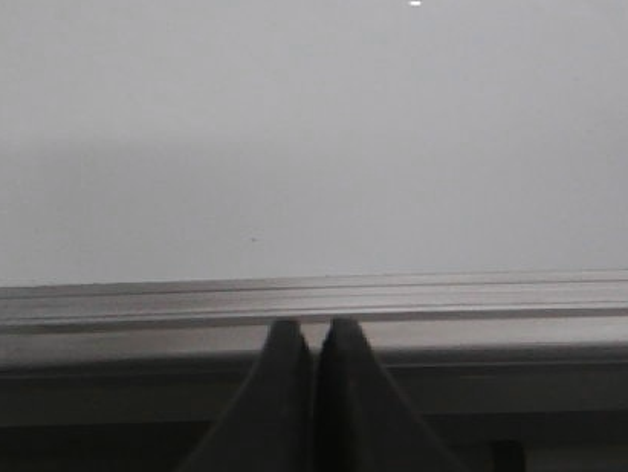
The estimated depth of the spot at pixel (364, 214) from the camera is 185 mm.
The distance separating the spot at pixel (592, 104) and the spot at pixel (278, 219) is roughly 82 mm.
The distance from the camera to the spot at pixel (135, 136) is 188 mm.
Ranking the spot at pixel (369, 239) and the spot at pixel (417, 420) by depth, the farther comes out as the spot at pixel (369, 239).
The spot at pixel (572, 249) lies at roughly 182 mm from the camera.
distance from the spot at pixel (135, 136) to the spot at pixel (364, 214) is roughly 61 mm
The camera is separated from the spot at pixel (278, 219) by 185 mm.
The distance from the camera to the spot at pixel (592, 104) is 184 mm.
